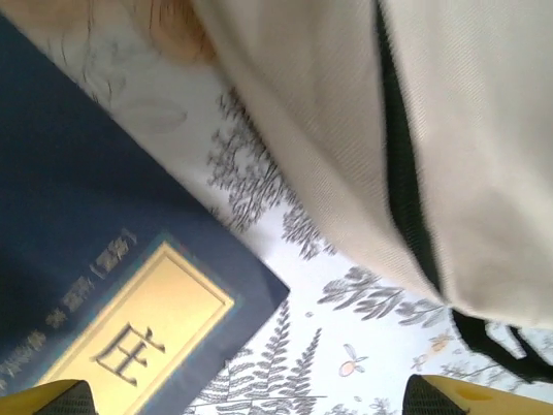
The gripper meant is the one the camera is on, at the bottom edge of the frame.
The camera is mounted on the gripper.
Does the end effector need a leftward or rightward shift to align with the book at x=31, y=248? To center on the book at x=31, y=248, the arm must translate left.
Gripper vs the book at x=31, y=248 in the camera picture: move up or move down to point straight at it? In image space, the end effector points at the book at x=31, y=248 after moving up.
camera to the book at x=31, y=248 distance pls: The distance from the camera to the book at x=31, y=248 is 111 mm.
